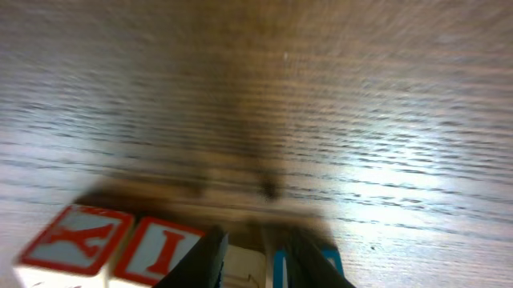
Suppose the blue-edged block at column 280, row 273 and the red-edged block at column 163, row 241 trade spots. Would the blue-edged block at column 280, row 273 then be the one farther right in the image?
No.
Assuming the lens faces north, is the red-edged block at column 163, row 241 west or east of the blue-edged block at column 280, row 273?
West.
